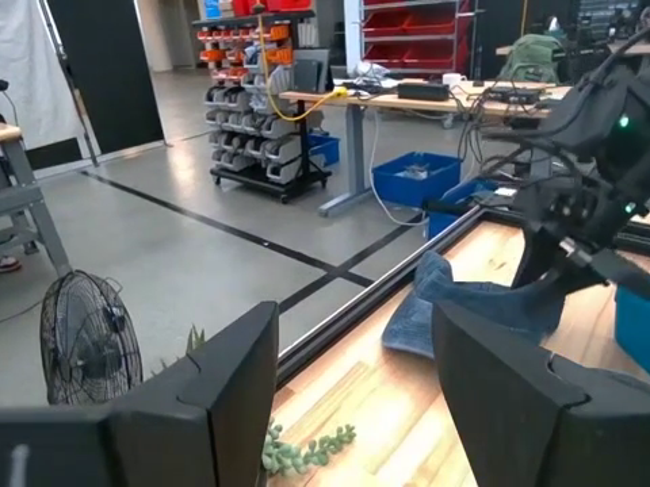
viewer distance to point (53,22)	12.8 ft
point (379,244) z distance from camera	8.6 ft
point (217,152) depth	12.3 ft
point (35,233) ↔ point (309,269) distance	5.7 ft
